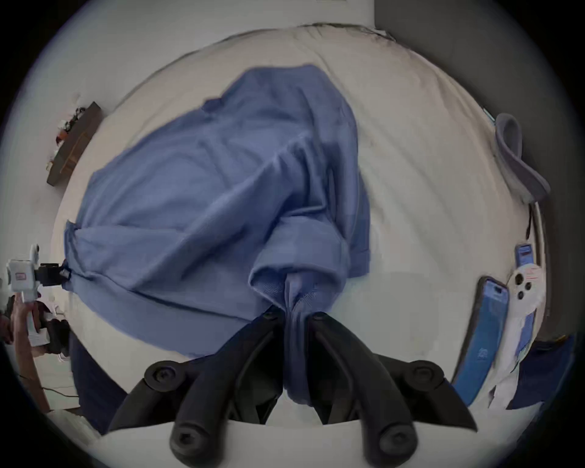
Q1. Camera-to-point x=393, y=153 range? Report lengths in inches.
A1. 6.6

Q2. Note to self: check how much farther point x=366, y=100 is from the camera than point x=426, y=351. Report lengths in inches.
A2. 3.0

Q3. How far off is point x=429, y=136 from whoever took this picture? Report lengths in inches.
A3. 6.5

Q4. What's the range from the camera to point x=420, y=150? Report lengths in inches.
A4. 6.4

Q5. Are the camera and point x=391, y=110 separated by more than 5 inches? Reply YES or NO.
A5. YES.

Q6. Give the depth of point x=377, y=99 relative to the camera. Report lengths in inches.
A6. 7.4

